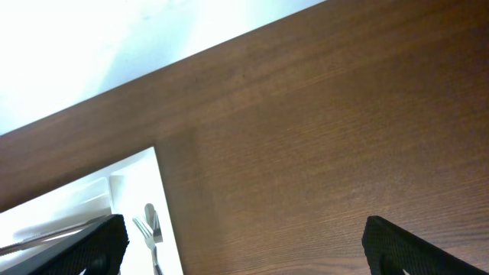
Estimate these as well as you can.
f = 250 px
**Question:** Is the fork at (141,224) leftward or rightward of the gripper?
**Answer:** left

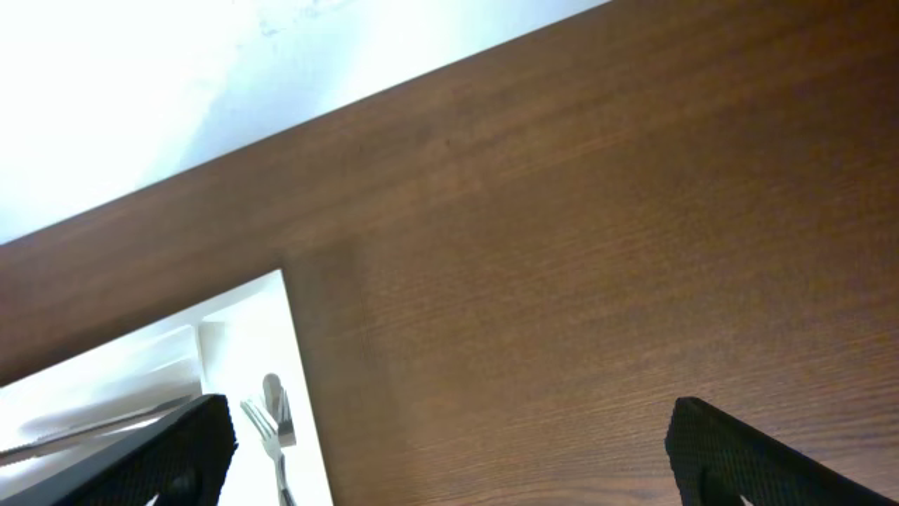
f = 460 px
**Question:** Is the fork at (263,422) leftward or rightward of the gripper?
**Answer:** left

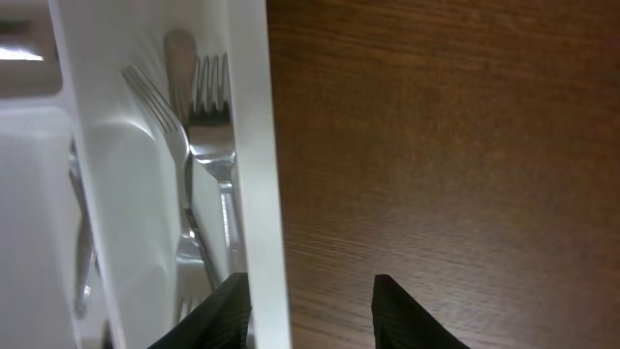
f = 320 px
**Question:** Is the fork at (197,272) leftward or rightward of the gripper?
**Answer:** left

